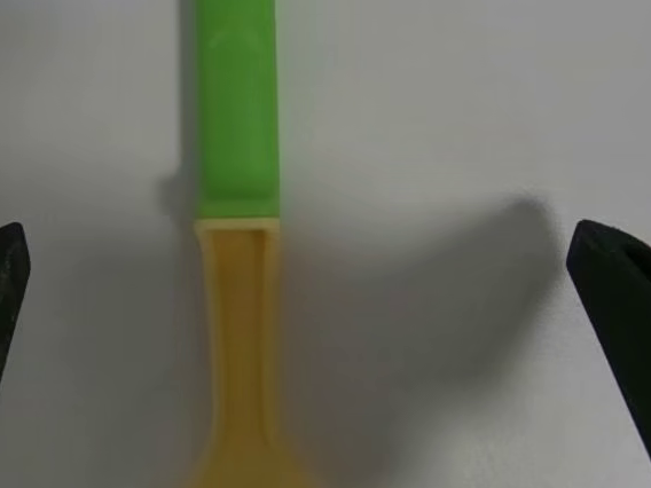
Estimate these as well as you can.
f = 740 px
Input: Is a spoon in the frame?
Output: Yes
